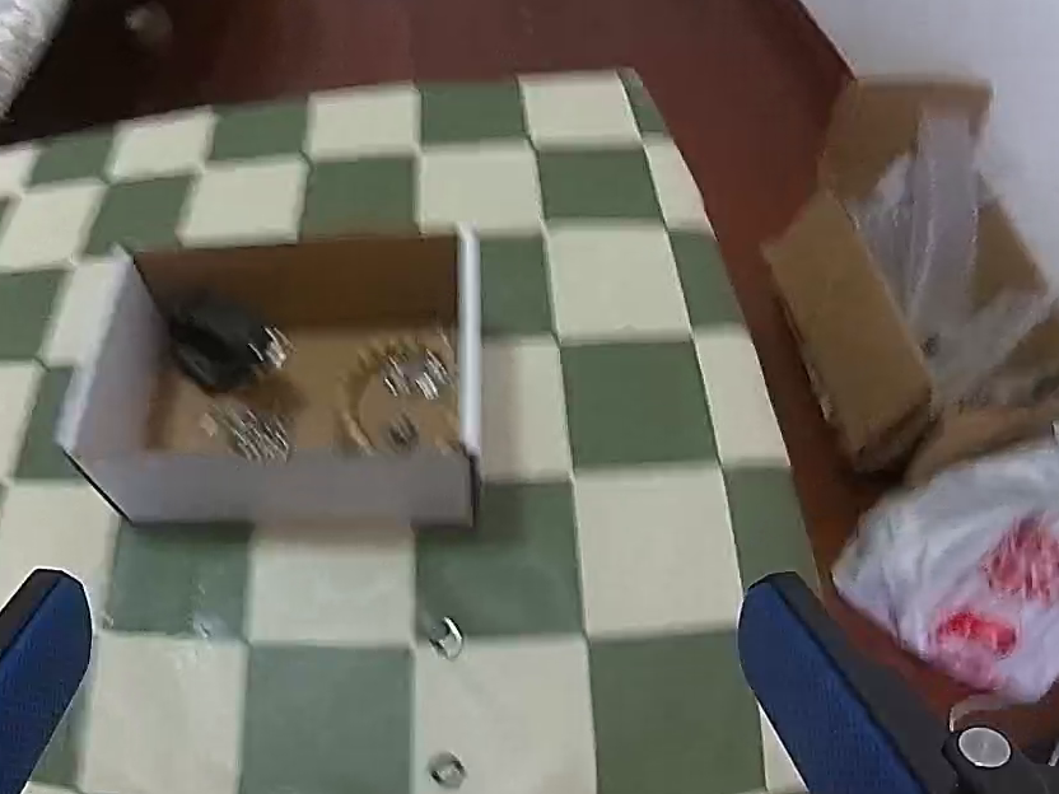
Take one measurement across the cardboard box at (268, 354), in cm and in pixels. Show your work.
True size ≈ 13.7 cm
Edge pixels: (268, 522), (269, 246)
Size in pixels = √((269 − 268)² + (522 − 246)²) = 276 px
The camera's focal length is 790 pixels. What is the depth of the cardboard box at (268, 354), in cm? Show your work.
Depth = focal length × true size / size in pixels = 790 × 13.7 / 276 = 39.2 cm
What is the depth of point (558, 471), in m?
0.37
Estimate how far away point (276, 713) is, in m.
0.32
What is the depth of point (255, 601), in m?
0.35
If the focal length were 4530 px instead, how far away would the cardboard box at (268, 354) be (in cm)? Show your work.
Depth = focal length × true size / size in pixels = 4530 × 13.7 / 276 = 224.9 cm
